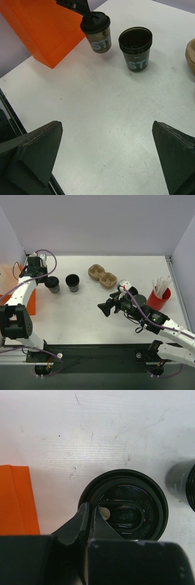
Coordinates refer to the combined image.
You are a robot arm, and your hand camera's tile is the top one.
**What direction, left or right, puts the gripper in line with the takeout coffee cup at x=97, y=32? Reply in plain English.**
The answer is left.

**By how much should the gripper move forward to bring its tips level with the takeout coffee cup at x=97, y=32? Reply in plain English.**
34.4 centimetres along the approach axis.

